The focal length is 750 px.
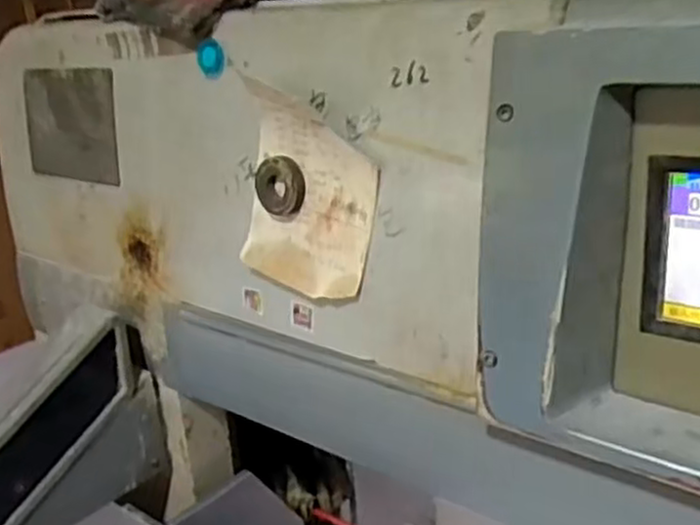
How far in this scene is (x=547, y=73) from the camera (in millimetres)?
427

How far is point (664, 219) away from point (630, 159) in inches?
1.57

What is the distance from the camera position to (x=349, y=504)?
1031 millimetres

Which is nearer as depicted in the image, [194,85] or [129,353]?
[194,85]

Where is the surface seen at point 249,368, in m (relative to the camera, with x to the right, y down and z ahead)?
(-0.095, 0.100, 0.708)

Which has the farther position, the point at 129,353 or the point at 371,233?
the point at 129,353

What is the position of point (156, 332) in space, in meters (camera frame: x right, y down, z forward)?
(-0.201, 0.073, 0.774)

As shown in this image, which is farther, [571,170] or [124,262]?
[124,262]

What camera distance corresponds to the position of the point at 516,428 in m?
0.485

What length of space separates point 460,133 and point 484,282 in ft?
0.332

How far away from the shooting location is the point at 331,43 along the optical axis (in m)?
0.561

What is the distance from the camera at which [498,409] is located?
0.492 m

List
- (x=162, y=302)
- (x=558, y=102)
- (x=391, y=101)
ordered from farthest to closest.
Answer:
(x=162, y=302) > (x=391, y=101) > (x=558, y=102)

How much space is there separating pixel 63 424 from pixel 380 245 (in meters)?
0.384

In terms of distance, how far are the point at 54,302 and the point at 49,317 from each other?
23 mm

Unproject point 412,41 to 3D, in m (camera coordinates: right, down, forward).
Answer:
(0.043, -0.151, 0.512)

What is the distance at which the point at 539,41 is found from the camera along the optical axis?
42.5cm

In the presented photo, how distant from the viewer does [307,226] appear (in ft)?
1.985

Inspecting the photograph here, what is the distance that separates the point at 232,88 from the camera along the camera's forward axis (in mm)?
618

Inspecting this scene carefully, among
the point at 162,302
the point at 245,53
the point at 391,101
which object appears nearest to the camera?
the point at 391,101

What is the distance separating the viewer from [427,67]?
1.659 feet

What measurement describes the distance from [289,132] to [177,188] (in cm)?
16.8

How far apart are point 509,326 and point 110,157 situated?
47.1cm
